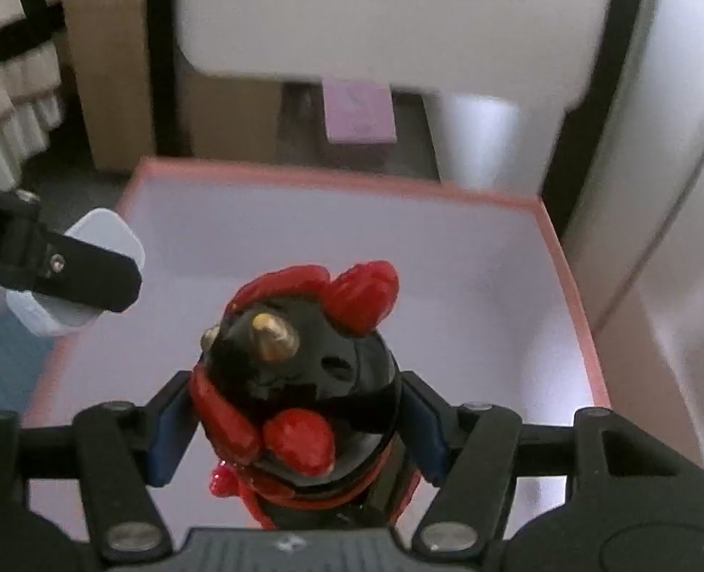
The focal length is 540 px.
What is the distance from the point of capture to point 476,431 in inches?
3.49

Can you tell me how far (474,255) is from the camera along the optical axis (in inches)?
16.65

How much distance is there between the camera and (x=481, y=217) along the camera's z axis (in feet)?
1.30

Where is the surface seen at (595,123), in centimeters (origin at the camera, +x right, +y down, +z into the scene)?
(18.7, -11.9, 36.3)

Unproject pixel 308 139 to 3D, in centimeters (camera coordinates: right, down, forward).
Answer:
(-9.6, -33.5, 119.3)

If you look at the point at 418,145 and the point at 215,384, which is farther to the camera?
the point at 418,145

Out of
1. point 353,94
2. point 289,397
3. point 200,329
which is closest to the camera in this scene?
point 289,397

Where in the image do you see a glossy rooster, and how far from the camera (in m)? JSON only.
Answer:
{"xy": [299, 379], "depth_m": 0.105}

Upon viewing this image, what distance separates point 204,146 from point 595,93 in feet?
2.75

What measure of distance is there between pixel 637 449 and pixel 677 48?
310 millimetres

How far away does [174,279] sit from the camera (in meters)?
0.42

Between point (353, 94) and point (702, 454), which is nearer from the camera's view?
point (702, 454)

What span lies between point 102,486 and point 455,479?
0.05 m

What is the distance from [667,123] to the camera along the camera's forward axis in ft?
0.98

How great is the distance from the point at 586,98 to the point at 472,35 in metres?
0.10

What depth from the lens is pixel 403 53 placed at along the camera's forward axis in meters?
0.34

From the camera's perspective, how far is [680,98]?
280 mm

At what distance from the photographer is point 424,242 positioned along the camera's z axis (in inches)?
16.35
